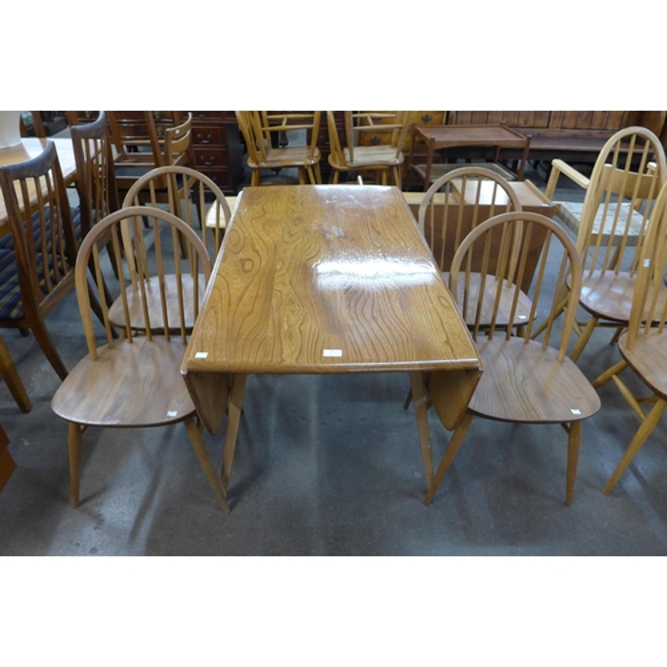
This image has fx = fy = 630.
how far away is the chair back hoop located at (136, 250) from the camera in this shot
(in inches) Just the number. 85.4
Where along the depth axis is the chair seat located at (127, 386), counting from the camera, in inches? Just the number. 76.6
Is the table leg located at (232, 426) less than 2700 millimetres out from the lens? Yes.
